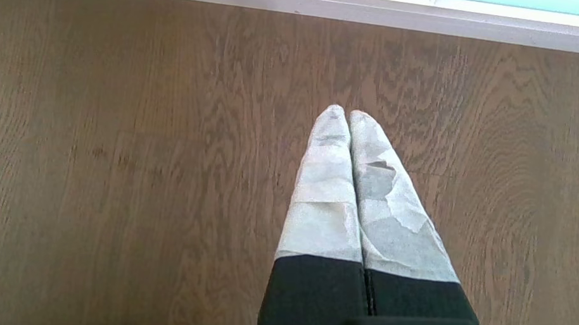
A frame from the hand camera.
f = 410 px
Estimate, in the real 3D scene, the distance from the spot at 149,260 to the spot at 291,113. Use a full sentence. The direct distance between the spot at 149,260 and the spot at 291,113 works out to 12.3 inches.
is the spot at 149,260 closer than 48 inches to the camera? yes
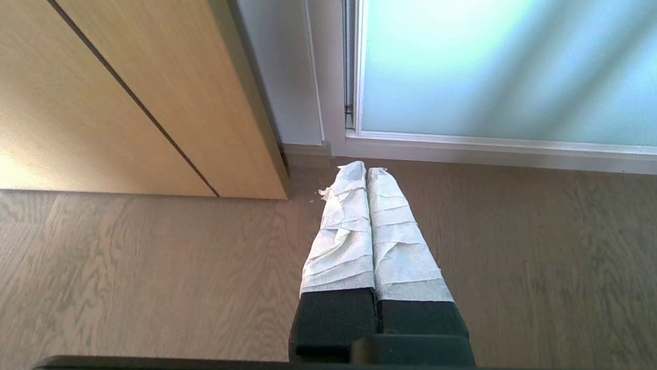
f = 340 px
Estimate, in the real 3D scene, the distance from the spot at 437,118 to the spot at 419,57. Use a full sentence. The direct distance between the spot at 437,118 and the spot at 419,57 works out to 6.9 inches.
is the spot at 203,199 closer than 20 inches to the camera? no
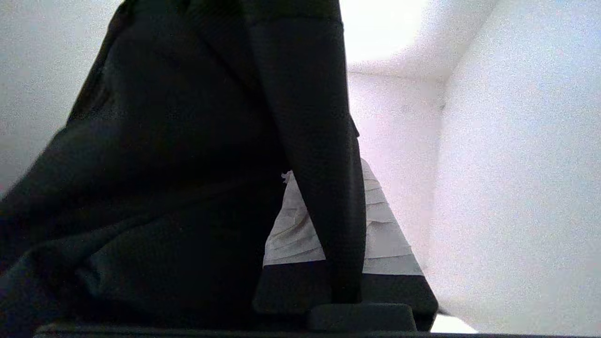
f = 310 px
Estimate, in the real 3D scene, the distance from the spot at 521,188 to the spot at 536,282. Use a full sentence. The direct distance between the spot at 521,188 and the spot at 536,282 works out to 6.8 inches.
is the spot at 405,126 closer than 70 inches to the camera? yes
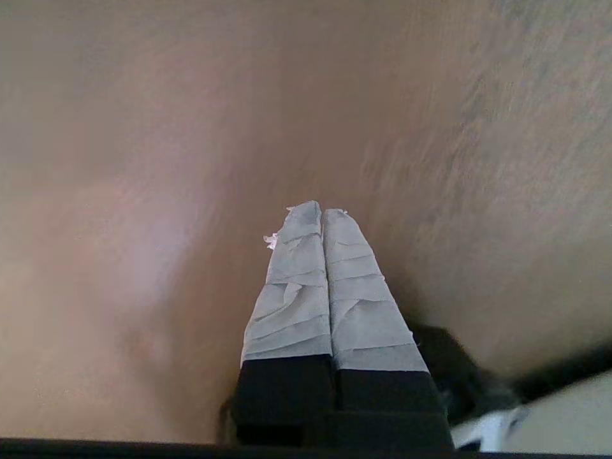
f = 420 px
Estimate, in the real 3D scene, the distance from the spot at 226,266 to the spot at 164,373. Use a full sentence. The direct distance between the spot at 226,266 and the spot at 164,373 works out to 8.9 inches.
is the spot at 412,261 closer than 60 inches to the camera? yes
